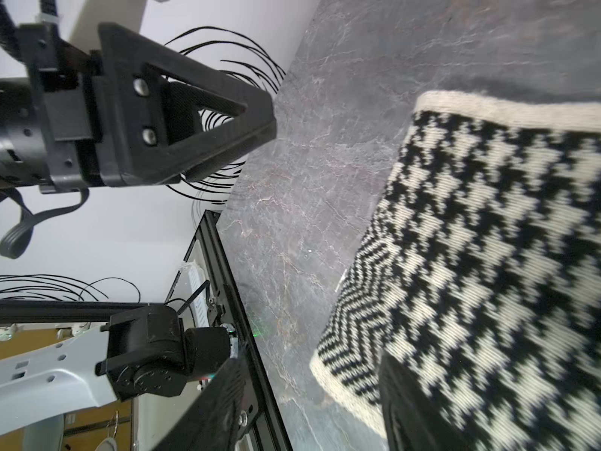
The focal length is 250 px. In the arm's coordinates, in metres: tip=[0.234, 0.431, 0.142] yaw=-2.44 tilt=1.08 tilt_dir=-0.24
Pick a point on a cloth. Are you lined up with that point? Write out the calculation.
Cloth: pixel (524, 254)
Spot straight below the gripper: (438, 348)
Gap right in the picture ≈ 0.055 m
Gap up in the picture ≈ 0.051 m
Picture right, in the arm's axes = (cos(yaw), sin(yaw)) = (cos(-2.44), sin(-2.44)) = (-0.764, -0.645)
Picture up, in the arm's axes = (-sin(yaw), cos(yaw)) = (0.645, -0.764)
Move = gap right × picture right + gap up × picture up = 0.055 × (-0.764, -0.645) + 0.051 × (0.645, -0.764) = (-0.009, -0.074) m
New position = tip + move = (0.234, 0.431) + (-0.009, -0.074) = (0.225, 0.357) m
Distance to move = √((-0.009)² + (-0.074)²) = 0.075 m
Lined up (within 0.02 m)? 0.075 ≥ 0.02, so no
